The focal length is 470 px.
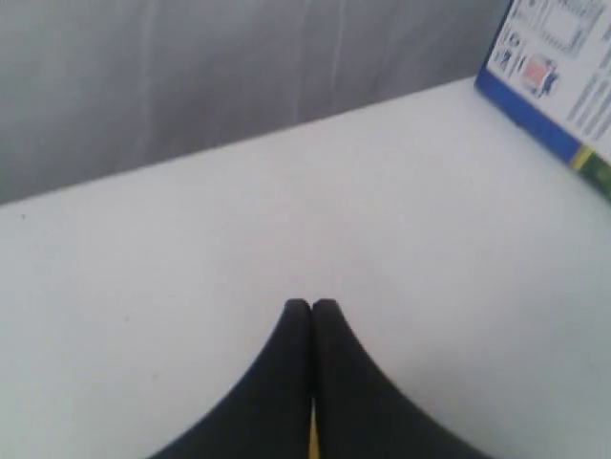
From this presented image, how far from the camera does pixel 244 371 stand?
204mm

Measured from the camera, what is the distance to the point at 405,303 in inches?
9.05

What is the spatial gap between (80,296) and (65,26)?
0.551 ft

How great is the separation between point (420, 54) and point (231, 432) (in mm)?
463

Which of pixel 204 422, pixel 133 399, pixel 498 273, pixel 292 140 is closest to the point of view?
pixel 204 422

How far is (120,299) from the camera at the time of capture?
0.742 ft

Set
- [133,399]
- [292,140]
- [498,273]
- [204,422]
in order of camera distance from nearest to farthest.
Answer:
[204,422] < [133,399] < [498,273] < [292,140]

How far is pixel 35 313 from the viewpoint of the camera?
0.22 meters

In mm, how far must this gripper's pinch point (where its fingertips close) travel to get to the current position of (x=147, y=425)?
111

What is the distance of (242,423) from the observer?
6.7cm

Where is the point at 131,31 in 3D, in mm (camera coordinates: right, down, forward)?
(-112, -115, 307)

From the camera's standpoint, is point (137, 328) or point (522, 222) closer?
point (137, 328)

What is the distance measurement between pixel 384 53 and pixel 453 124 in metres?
0.14

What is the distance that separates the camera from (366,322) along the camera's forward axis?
0.22 meters

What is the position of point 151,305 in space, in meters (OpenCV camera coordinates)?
(-0.073, 0.046, 0.225)

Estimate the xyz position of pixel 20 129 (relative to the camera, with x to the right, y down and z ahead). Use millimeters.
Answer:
(-190, -53, 319)

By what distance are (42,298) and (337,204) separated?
15.7 centimetres

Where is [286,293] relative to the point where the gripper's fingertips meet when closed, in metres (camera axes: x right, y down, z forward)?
(-0.010, 0.010, 0.111)

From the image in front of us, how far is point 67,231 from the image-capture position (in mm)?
251

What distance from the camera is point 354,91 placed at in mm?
456

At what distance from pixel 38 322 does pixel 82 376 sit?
36 millimetres

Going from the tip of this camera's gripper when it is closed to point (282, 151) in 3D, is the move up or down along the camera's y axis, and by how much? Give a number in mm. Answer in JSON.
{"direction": "up", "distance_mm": 68}

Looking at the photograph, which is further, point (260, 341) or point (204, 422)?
point (260, 341)

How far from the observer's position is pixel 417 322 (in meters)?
0.22

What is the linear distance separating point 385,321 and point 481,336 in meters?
0.04

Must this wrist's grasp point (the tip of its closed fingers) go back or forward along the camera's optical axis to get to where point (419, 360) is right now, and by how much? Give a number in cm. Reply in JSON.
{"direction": "forward", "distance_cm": 9.2}
